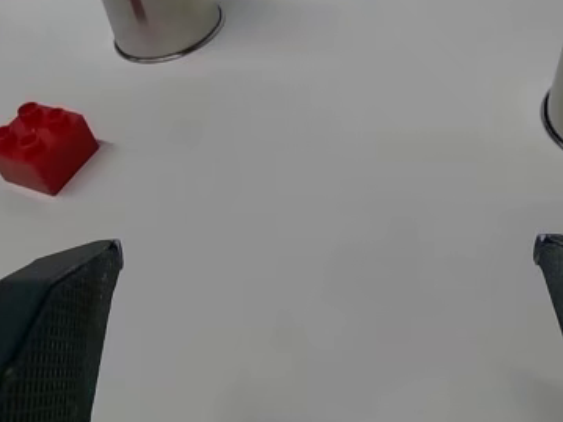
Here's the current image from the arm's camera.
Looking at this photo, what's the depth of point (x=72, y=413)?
7.8 cm
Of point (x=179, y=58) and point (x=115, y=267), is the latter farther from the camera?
No
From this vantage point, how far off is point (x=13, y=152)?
23.4 cm
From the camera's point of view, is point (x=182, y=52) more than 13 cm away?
Yes
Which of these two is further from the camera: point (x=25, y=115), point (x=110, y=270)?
Point (x=25, y=115)
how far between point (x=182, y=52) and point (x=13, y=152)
9.9 cm
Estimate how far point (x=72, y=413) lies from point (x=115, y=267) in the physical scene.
3.0 cm
